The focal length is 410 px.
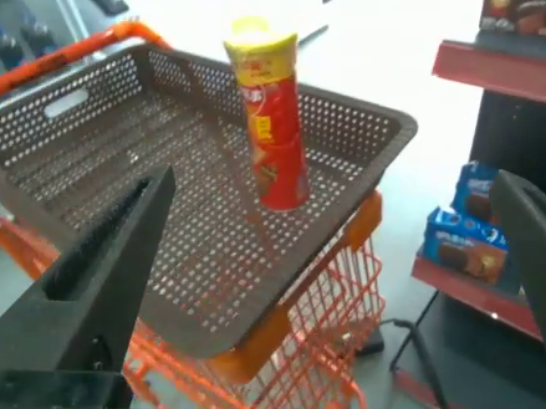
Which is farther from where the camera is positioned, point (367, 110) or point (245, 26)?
point (367, 110)

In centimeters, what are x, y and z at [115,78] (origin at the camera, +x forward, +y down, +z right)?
(65.0, -19.4, -24.2)

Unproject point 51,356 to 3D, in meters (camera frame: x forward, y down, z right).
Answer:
(0.071, 0.025, -0.037)

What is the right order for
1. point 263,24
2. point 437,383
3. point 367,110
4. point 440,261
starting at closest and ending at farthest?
point 263,24 → point 367,110 → point 440,261 → point 437,383

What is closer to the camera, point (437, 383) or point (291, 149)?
point (291, 149)

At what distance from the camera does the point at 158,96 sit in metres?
0.68

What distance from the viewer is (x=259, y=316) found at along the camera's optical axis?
34.2 cm

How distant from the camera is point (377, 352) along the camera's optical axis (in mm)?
1096

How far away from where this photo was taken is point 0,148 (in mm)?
589

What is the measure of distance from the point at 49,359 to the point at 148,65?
67.0 cm

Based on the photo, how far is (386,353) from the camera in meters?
1.09

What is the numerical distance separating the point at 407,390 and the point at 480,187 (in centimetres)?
56.9

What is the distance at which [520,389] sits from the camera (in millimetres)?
889

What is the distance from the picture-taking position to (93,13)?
139.1cm

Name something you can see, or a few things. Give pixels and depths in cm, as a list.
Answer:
- can (273, 113): 39.8 cm

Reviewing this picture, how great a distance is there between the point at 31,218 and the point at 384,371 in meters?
0.94

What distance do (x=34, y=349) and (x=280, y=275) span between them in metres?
0.30

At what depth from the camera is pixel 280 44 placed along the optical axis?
1.143 ft
